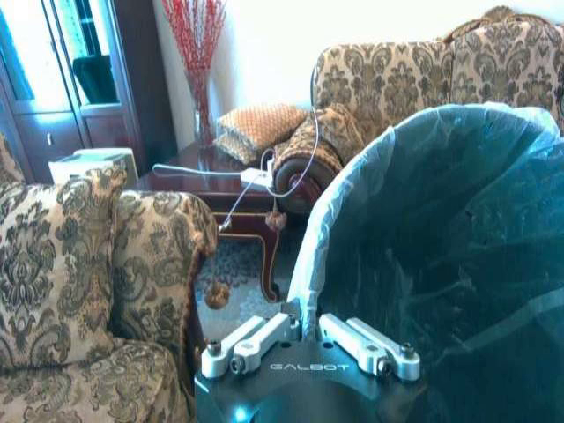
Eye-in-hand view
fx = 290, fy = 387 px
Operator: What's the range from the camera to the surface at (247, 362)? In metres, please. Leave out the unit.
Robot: 0.14
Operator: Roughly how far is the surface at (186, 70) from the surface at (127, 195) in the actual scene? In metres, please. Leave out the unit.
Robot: 1.21
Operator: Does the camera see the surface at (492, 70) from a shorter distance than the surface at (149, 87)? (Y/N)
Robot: Y
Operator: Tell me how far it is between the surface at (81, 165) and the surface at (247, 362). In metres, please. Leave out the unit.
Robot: 1.82
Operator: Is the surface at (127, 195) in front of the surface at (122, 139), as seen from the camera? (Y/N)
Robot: Y
